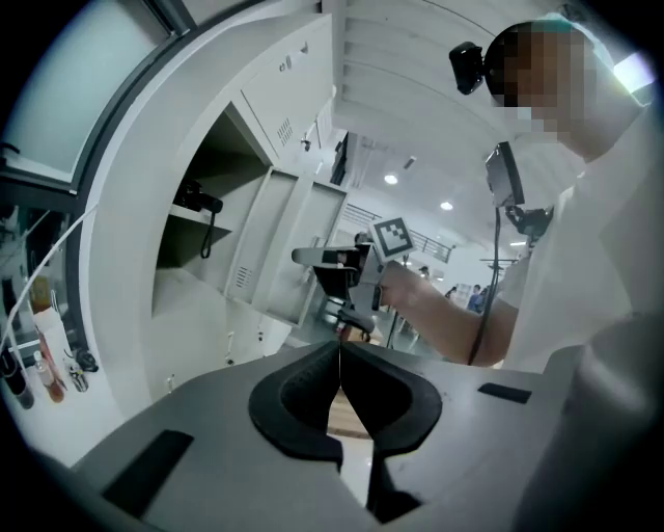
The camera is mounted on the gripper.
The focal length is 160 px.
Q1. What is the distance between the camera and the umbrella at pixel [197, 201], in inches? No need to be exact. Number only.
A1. 11

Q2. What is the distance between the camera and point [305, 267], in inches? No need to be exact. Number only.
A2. 17

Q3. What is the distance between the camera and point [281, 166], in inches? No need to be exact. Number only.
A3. 18

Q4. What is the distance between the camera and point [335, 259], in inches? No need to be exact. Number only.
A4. 9

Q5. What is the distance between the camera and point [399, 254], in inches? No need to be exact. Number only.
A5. 9

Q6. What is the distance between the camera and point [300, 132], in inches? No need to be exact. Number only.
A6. 17

